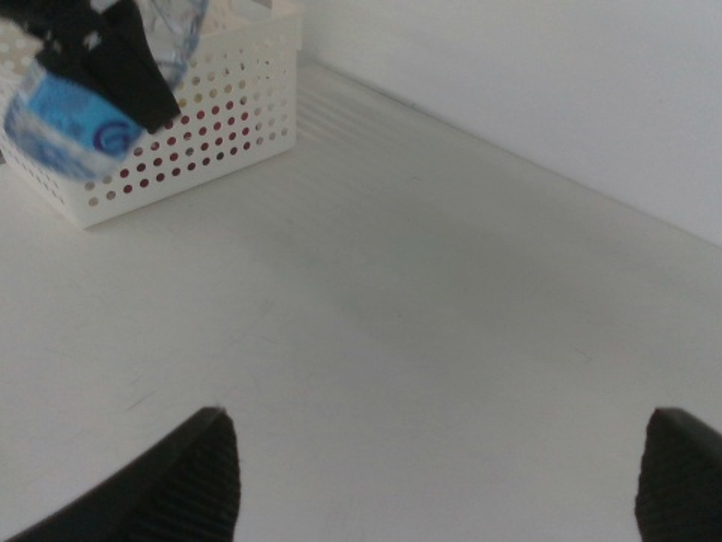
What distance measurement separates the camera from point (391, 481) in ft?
1.37

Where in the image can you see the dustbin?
[220,91]

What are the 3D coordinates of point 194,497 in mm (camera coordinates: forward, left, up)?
(100, 24, -32)

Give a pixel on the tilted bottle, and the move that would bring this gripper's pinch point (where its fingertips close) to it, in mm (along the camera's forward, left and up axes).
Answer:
(74, 110), offset (248, 163, 114)

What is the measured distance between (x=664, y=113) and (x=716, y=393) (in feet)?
0.84

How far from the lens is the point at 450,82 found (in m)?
0.76

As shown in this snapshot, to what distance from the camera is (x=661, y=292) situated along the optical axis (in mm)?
549

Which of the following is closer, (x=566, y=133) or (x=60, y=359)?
(x=60, y=359)

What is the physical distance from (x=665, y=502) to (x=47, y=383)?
46.2 centimetres

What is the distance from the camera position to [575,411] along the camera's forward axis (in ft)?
1.49

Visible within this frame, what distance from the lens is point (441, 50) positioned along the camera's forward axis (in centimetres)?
74.7

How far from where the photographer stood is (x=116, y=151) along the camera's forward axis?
392 millimetres

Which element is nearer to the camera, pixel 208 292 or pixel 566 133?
pixel 208 292

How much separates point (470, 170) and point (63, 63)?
1.444ft

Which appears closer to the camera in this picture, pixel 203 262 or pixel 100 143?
pixel 100 143

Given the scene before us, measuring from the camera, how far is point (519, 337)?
1.674ft

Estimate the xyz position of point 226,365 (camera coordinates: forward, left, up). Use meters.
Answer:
(0.494, 0.096, -0.067)

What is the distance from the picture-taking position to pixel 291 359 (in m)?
0.50

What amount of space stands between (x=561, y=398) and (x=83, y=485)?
12.18 inches
